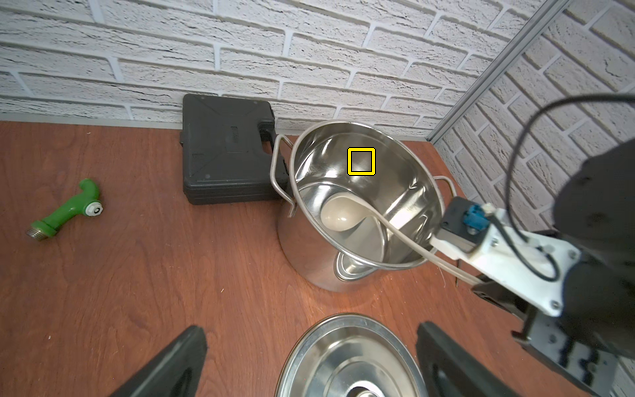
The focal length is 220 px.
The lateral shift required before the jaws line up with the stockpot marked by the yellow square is 10.0 centimetres to the right.
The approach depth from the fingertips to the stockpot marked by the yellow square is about 38.3 centimetres.
